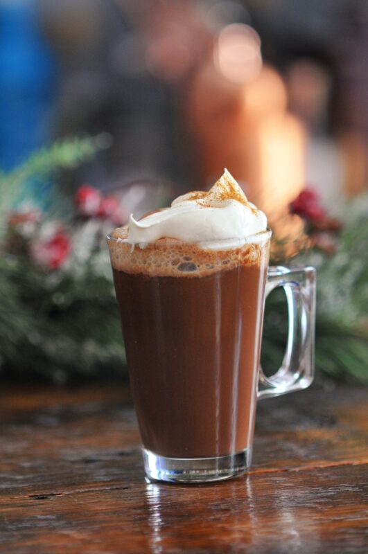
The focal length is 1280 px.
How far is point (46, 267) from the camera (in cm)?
88.6
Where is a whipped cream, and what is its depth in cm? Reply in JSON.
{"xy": [204, 219], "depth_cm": 63.2}
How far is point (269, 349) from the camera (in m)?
0.907
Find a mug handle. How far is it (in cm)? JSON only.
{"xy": [296, 331], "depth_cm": 72.0}
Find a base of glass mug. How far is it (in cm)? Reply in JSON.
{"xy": [195, 467], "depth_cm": 66.6}
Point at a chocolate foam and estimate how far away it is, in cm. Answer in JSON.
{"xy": [179, 257], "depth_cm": 63.4}
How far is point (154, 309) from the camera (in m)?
0.646
